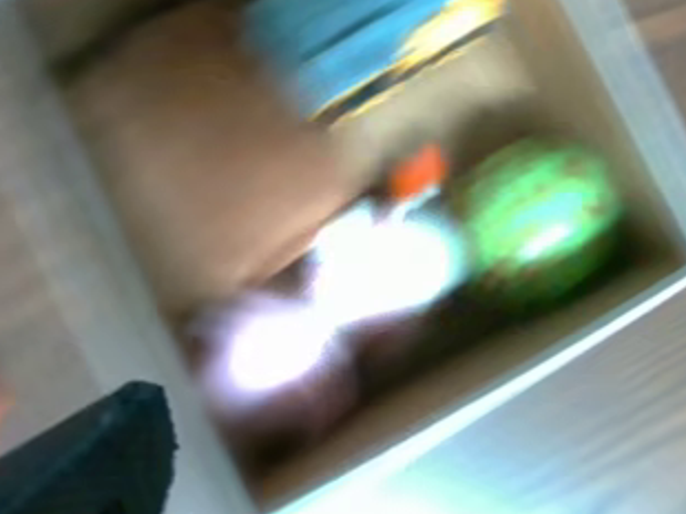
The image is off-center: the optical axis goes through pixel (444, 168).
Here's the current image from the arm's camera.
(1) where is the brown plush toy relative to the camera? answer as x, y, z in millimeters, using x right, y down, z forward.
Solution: (-75, 1, 243)
